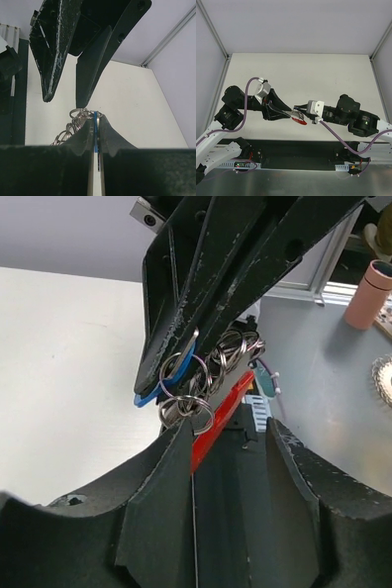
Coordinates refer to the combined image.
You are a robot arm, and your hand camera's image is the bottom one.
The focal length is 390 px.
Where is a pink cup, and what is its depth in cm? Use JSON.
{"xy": [372, 294], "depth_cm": 77.7}
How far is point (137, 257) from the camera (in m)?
0.782
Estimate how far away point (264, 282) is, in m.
0.159
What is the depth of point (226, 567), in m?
0.460
